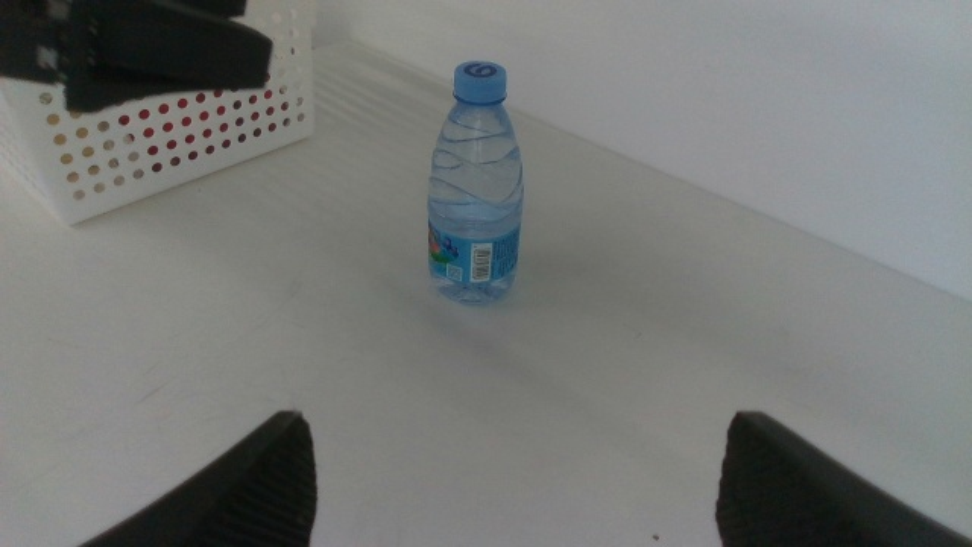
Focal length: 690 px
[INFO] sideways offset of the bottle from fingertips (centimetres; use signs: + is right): -1.3
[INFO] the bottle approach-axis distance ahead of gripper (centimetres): 31.8
